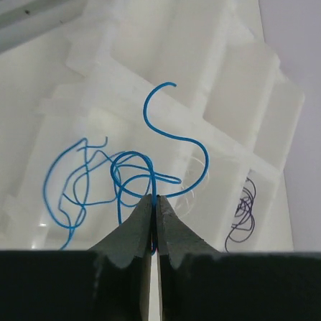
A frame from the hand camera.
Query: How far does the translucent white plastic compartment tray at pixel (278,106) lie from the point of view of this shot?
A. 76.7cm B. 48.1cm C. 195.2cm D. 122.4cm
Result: B.
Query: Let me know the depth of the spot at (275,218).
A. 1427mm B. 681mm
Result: B.
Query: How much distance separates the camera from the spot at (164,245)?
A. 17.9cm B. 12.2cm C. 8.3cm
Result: C.
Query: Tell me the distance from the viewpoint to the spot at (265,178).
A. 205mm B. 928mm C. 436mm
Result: C.
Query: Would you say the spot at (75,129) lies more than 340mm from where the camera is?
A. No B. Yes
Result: A.
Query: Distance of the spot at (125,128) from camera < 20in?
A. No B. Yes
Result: B.
